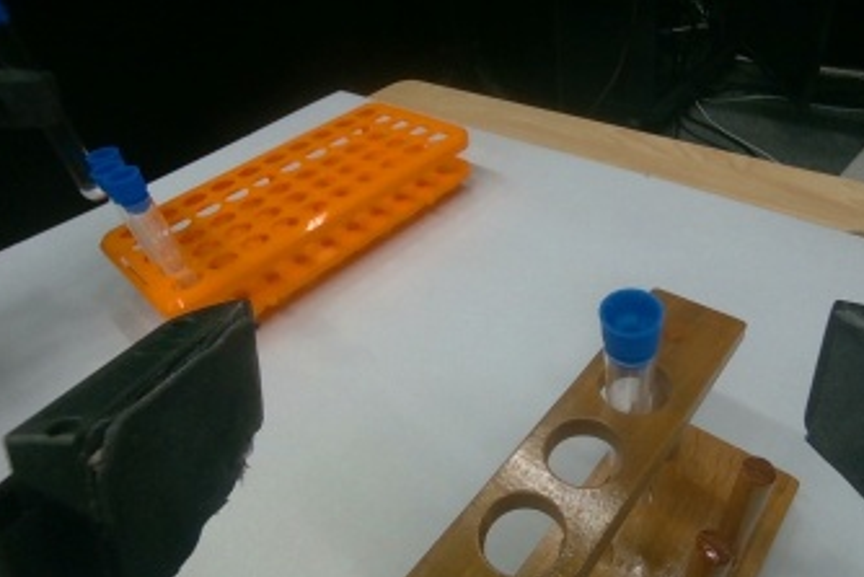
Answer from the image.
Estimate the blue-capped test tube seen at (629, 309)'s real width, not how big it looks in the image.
About 1.3 cm
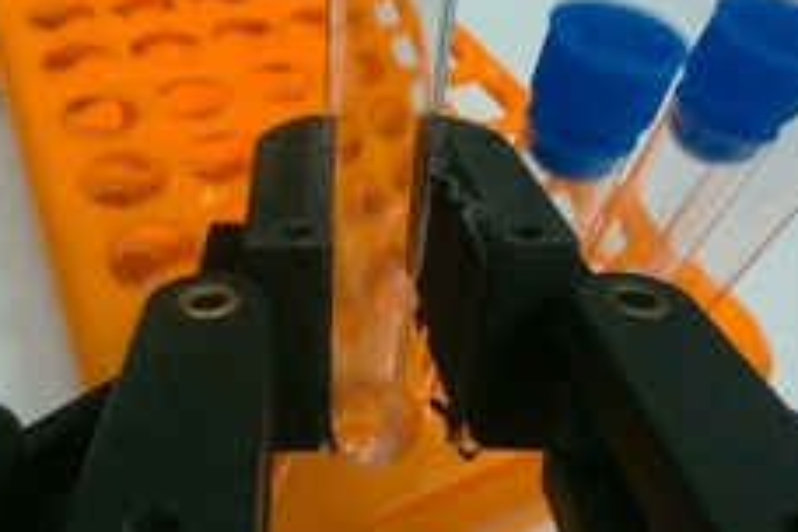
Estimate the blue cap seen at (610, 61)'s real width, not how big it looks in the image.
About 1.4 cm
